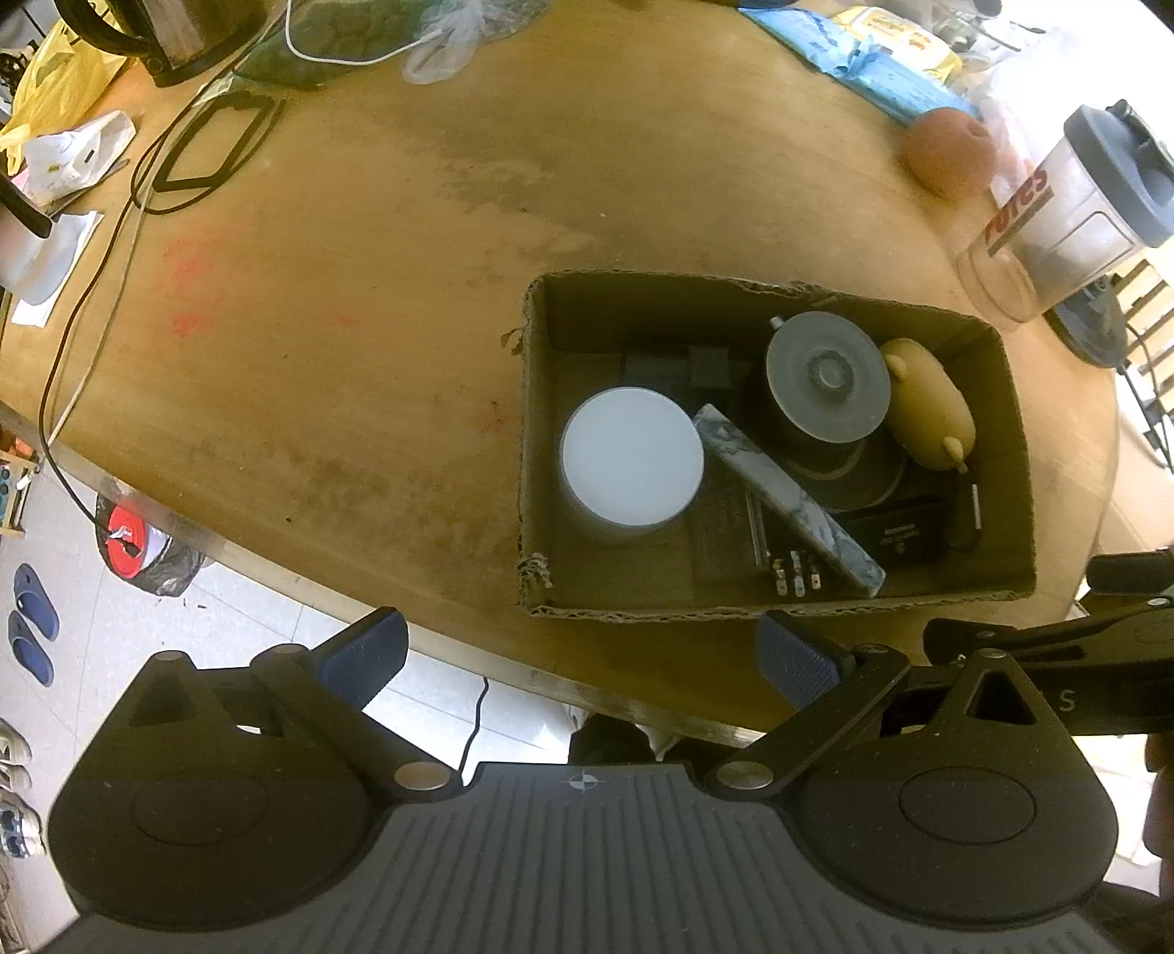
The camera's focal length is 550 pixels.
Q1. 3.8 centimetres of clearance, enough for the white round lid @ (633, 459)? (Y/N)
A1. N.

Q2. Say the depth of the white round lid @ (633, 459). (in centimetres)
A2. 19.6 centimetres.

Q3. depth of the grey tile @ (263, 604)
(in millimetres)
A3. 937 millimetres.

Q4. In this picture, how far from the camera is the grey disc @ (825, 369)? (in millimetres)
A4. 204 millimetres.

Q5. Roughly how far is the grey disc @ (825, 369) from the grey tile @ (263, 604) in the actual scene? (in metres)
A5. 1.076 metres.

